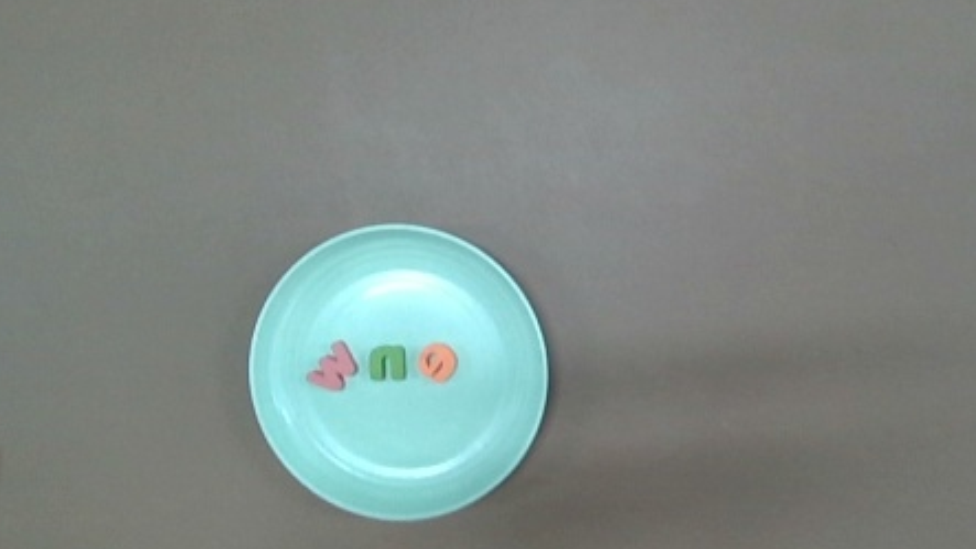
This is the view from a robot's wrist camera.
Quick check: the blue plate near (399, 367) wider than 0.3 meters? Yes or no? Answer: No
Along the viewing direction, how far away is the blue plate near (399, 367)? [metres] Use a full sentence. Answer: The camera is separated from the blue plate near (399, 367) by 0.584 meters.
